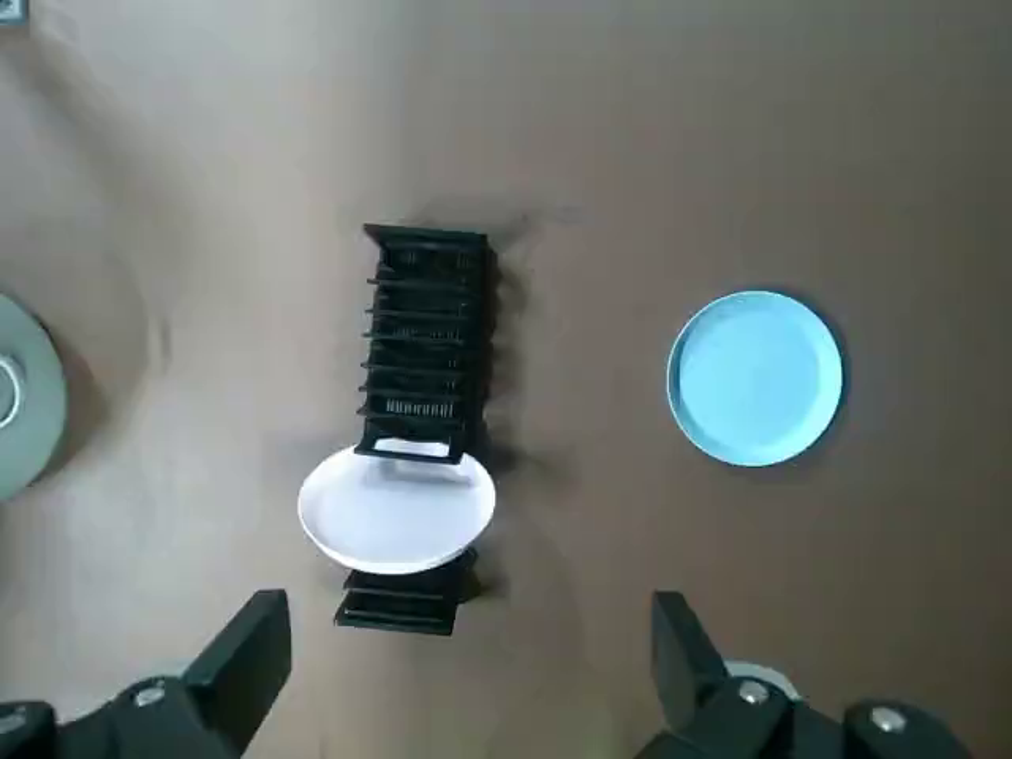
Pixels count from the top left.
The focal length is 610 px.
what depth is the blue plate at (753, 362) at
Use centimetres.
65.5 centimetres

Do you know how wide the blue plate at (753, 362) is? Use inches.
7.2 inches

